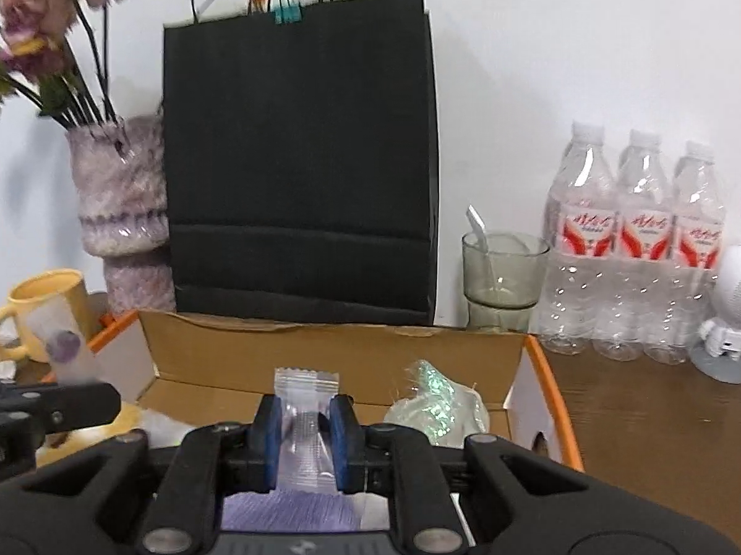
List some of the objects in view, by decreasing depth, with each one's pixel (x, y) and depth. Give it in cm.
1. cardboard box: [194, 370]; 39.9 cm
2. clear plastic bottle: [633, 288]; 36.5 cm
3. clear plastic bottle: [579, 214]; 35.6 cm

